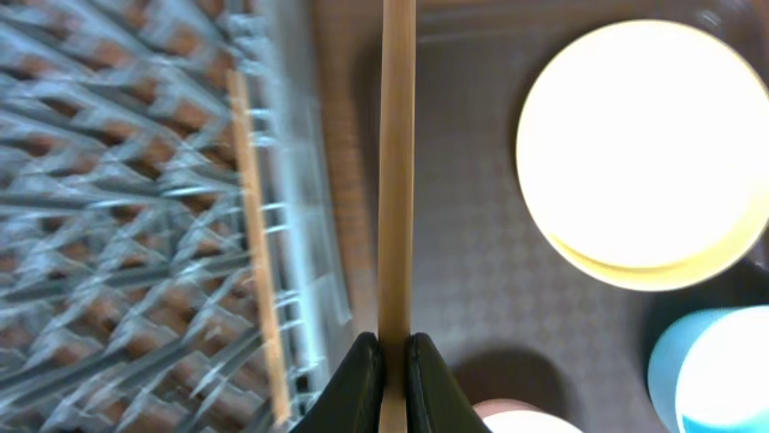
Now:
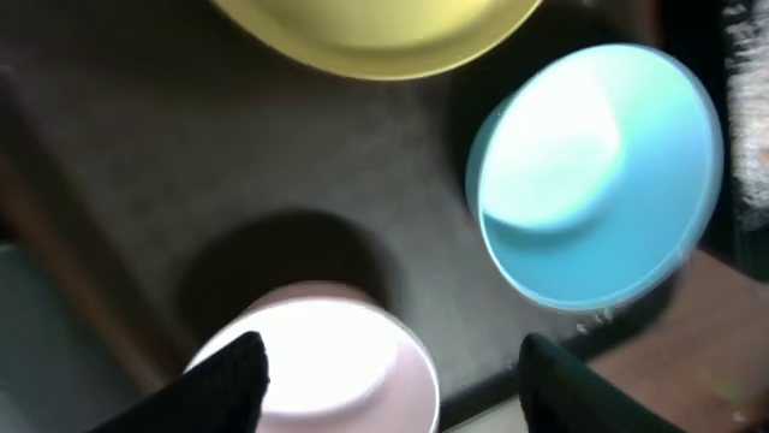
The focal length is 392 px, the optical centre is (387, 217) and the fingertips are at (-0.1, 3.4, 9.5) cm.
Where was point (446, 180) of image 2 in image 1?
[632, 360]
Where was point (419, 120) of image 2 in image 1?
[621, 313]
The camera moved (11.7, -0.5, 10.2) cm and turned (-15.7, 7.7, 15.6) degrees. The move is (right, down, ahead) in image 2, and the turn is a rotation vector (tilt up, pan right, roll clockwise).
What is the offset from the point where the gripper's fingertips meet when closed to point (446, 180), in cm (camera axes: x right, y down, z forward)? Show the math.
Match in image 1: (632, 360)
Lens distortion: small
Without the rotation = (632, 360) rotated by (15.7, -7.7, -15.6) degrees = (569, 186)
Shift in x = 569 - 446 = 123 px
Pixels from centre = 569 - 387 = 182 px
Depth = (focal length * move right - pixels from centre * move ahead) / shift = (392 * 11.7 - 182 * 10.2) / 123 = (4586.4 - 1856.4) / 123 = 2730 / 123 = 22.2 cm
Right of the camera = (x - centre x) * depth / focal length = (446 - 387) * 22.2 / 392 = 3.3 cm
Down from the camera = (y - centre y) * depth / focal length = (180 - 217) * 22.2 / 392 = -2.1 cm
Offset = (right, down, depth) - fingertips = (3.3, -2.1, 22.2) - (-0.1, 3.4, 9.5) = (3.4, -5.5, 12.7) cm
Would the fingertips close on that exact spot? no
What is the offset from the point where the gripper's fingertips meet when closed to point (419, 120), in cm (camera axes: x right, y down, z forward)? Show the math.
Match in image 1: (621, 313)
Lens distortion: small
Without the rotation = (621, 313) rotated by (15.7, -7.7, -15.6) degrees = (555, 148)
Shift in x = 555 - 419 = 136 px
Pixels from centre = 555 - 387 = 168 px
Depth = (focal length * move right - pixels from centre * move ahead) / shift = (392 * 11.7 - 168 * 10.2) / 136 = (4586.4 - 1713.6) / 136 = 2872.8 / 136 = 21.1 cm
Right of the camera = (x - centre x) * depth / focal length = (419 - 387) * 21.1 / 392 = 1.7 cm
Down from the camera = (y - centre y) * depth / focal length = (120 - 217) * 21.1 / 392 = -5.2 cm
Offset = (right, down, depth) - fingertips = (1.7, -5.2, 21.1) - (-0.1, 3.4, 9.5) = (1.8, -8.6, 11.6) cm
Would the fingertips close on that exact spot? no
